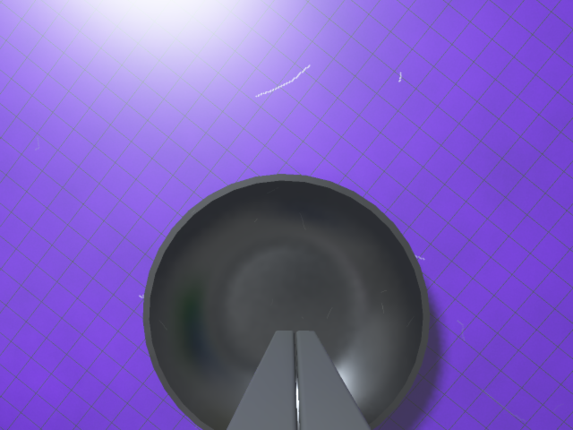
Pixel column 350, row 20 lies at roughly 235 millimeters from the camera.
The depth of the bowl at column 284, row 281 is 240 millimeters.
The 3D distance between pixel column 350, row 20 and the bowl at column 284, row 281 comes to 132 millimeters.
